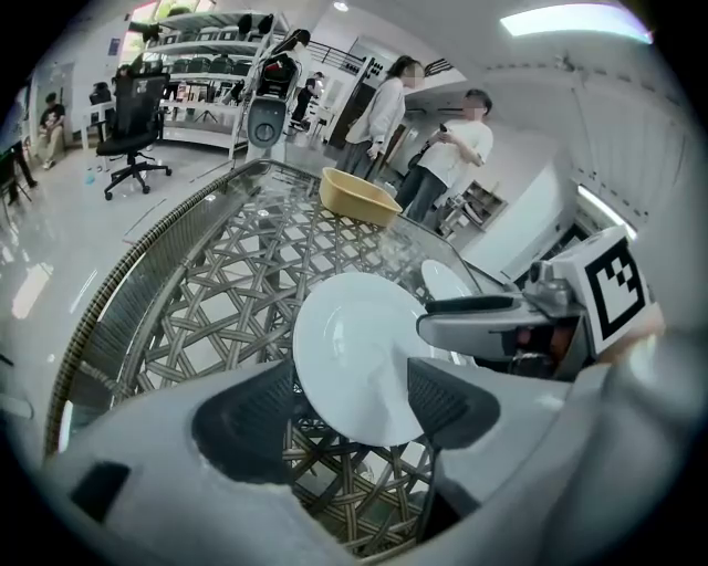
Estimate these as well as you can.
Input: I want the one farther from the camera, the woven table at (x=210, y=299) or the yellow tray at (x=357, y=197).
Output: The yellow tray, I'd say.
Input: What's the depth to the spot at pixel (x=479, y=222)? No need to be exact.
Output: I'd say 2260 mm.
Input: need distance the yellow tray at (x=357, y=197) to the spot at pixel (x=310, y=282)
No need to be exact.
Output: I get 173 mm.
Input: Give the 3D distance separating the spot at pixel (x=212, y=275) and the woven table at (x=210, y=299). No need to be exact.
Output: About 25 mm, straight-line.
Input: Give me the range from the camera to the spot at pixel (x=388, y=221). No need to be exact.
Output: Estimated at 334 mm.
